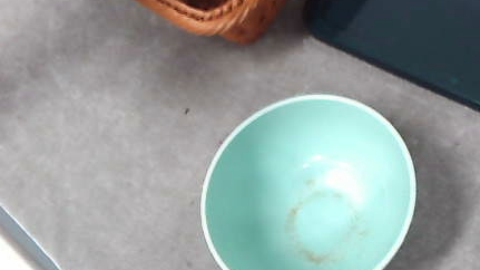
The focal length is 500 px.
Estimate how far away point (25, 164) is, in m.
0.43
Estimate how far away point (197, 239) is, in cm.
35.0
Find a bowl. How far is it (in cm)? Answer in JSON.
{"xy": [307, 205], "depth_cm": 32.7}
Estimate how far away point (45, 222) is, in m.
0.40
